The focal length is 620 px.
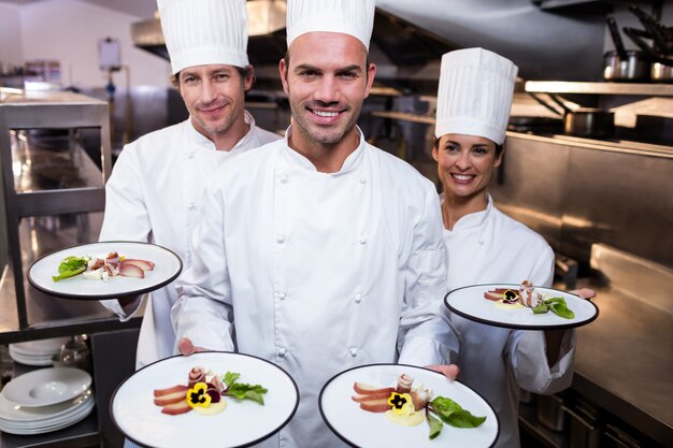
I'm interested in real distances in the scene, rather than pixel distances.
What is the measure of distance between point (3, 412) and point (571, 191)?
250 cm

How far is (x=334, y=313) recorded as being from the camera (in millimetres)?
1507

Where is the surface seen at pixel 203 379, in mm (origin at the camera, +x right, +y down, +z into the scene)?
(-256, 301, 1195)

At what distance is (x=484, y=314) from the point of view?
55.6 inches

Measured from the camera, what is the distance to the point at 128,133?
877 centimetres

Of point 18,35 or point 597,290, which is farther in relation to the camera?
point 18,35

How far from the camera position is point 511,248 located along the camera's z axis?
1.86m

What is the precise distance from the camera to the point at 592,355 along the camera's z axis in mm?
1991

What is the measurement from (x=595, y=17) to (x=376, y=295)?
252cm

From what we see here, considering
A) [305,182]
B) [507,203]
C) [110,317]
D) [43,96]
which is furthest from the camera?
[507,203]

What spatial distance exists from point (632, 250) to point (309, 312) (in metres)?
1.69

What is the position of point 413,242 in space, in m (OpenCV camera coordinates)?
(0.20, 0.05, 1.59)

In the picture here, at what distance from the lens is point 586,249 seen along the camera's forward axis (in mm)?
2818

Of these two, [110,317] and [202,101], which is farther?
[110,317]

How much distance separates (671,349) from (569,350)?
2.08 feet

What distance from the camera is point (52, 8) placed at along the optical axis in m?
10.0

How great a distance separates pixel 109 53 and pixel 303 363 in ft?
32.0

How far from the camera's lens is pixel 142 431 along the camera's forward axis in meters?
1.05

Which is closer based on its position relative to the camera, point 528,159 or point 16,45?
point 528,159

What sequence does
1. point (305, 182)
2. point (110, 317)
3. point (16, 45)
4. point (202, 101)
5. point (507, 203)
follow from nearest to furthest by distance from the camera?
point (305, 182) < point (202, 101) < point (110, 317) < point (507, 203) < point (16, 45)

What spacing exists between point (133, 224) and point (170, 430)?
102cm

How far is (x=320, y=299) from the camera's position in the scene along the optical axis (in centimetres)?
150

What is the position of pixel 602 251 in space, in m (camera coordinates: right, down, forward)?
(1.14, 0.12, 2.65)
